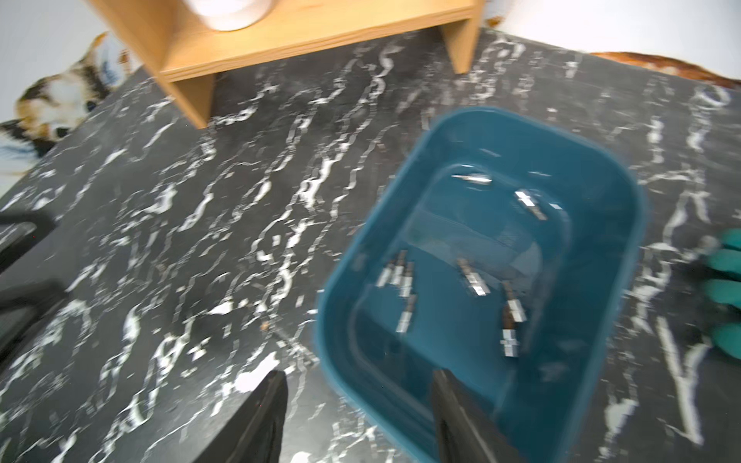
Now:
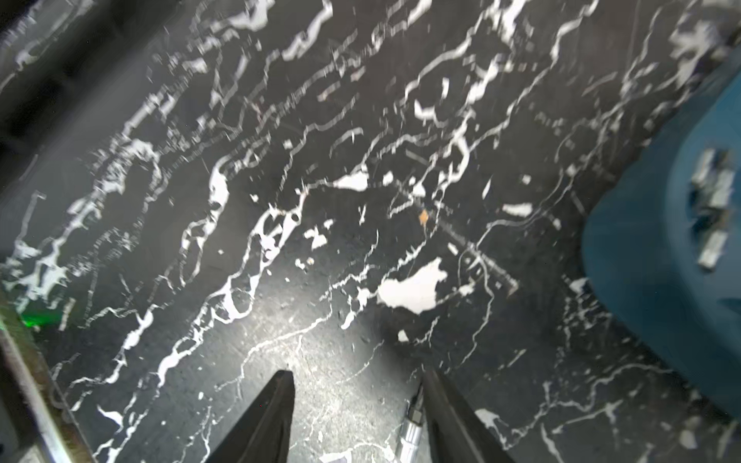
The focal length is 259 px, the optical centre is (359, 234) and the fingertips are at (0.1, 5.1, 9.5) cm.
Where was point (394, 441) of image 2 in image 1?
out of view
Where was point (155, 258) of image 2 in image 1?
[81, 390]
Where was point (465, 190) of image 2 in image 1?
[288, 303]
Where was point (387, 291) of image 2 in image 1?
[240, 382]
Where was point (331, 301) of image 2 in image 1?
[205, 397]
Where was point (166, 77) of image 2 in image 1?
[97, 253]
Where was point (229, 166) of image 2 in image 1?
[140, 310]
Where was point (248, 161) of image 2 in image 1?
[153, 304]
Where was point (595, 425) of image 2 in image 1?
[362, 445]
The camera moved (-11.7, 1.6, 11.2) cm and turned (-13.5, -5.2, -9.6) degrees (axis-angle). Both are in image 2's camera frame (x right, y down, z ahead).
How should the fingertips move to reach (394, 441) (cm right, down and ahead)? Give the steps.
Same point in image 1: out of view, so can't triangulate
Depth by eye: about 14.2 cm
Right of the camera: about 1.9 cm
Down from the camera: about 10.6 cm
From the fingertips = (right, down, depth) - fingertips = (1.9, 10.6, 14.2) - (0.1, 5.1, 9.5) = (1.8, 5.5, 4.7) cm
Is that point where the fingertips would close? no
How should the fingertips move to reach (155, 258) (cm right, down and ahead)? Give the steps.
Same point in image 1: (81, 390)
Lens distortion: small, but non-square pixels can throw off triangulation
Depth by eye: about 18.7 cm
Right of the camera = (x - centre x) * depth / focal length = (155 - 359) * 18.7 / 259 = -14.7 cm
Down from the camera = (y - centre y) * depth / focal length = (258 - 234) * 18.7 / 259 = 1.7 cm
From the fingertips = (right, down, depth) - fingertips = (-14.7, 1.7, 18.7) - (0.1, 5.1, 9.5) = (-14.8, -3.4, 9.2) cm
Is that point where the fingertips would close? no
